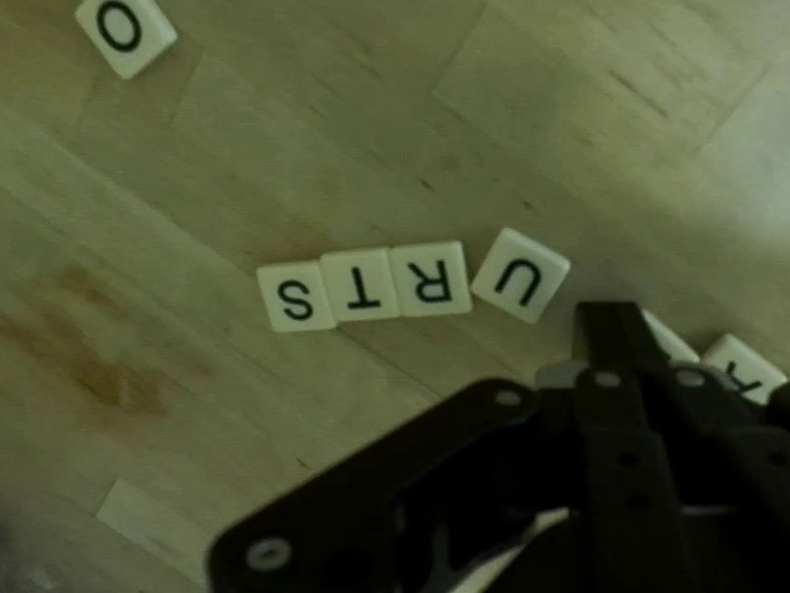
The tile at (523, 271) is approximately 0.019 meters in width.
